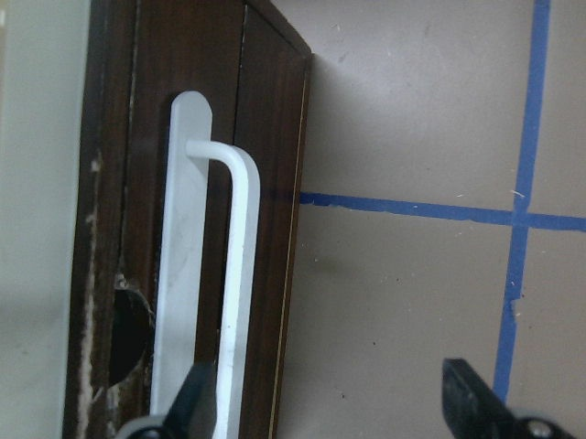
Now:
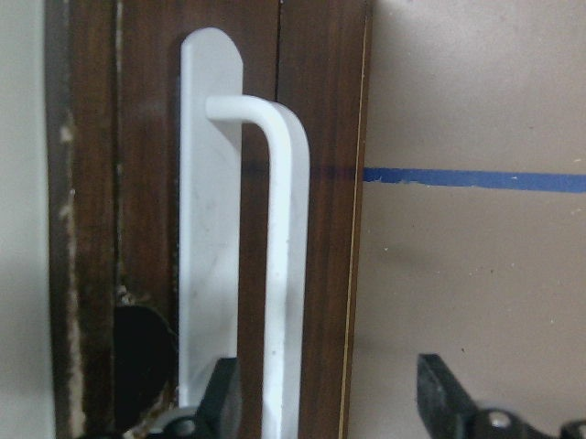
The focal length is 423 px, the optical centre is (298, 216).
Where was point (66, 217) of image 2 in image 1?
[91, 222]
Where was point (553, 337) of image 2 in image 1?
[440, 331]
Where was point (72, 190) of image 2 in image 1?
[97, 204]
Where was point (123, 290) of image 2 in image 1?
[121, 277]
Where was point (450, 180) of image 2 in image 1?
[367, 206]
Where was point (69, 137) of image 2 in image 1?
[97, 168]
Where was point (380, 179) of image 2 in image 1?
[313, 202]
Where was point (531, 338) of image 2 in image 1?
[425, 332]
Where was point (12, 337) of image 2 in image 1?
[45, 309]
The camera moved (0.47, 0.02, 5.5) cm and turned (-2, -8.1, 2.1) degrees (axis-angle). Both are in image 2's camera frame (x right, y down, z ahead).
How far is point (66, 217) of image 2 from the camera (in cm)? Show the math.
Same point in image 1: (91, 222)
Lens distortion: small
Corrected for the turn = (91, 222) rotated by (2, 8.1, -2.1) degrees = (161, 213)
Parallax in x = 161 - 66 = 95 px
Pixels from centre = 161 - 298 = -137 px
Depth = (focal length * move right - pixels from centre * move ahead) / parallax = (423 * 0.47 - (-137) * 5.5) / 95 = (198.81 - (-753.5)) / 95 = 952.31 / 95 = 10.0 cm
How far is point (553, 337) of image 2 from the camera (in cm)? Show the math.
Same point in image 1: (440, 331)
Lens distortion: small
Corrected for the turn = (440, 331) rotated by (2, 8.1, -2.1) degrees = (513, 315)
Parallax in x = 513 - 553 = -40 px
Pixels from centre = 513 - 298 = 215 px
Depth = (focal length * move right - pixels from centre * move ahead) / parallax = (423 * 0.47 - 215 * 5.5) / (-40) = (198.81 - 1182.5) / (-40) = -983.69 / (-40) = 24.6 cm
